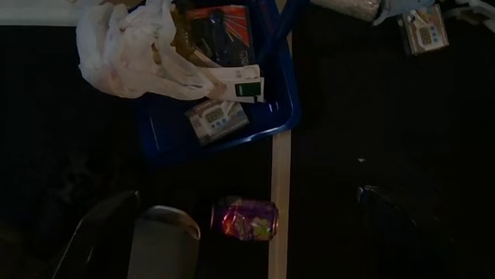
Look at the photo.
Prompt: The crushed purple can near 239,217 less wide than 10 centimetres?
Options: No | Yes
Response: Yes

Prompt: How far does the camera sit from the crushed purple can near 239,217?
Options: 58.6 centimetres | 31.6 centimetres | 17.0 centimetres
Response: 58.6 centimetres

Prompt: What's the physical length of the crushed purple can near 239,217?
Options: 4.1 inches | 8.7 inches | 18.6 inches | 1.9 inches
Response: 4.1 inches

